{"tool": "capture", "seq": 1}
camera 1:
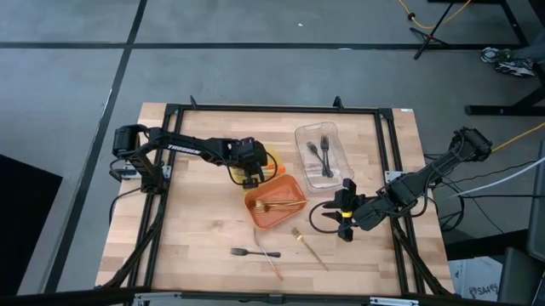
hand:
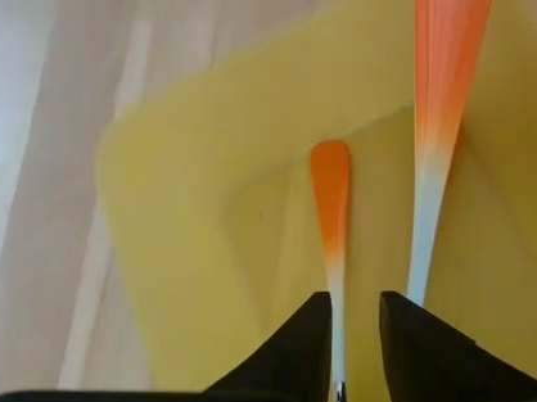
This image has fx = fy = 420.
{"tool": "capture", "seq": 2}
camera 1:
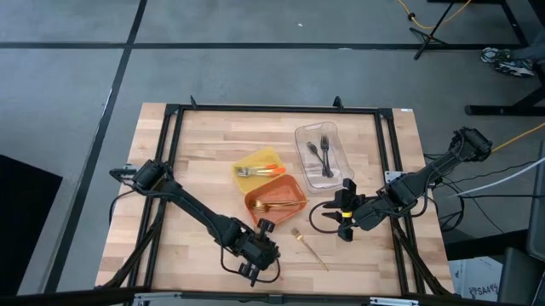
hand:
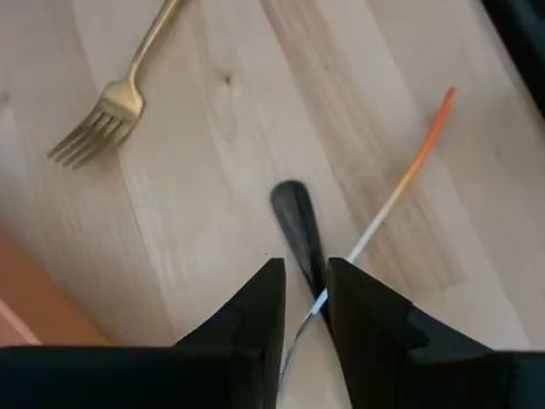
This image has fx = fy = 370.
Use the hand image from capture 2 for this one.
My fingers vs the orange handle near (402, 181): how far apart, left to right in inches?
right: 1.9 inches
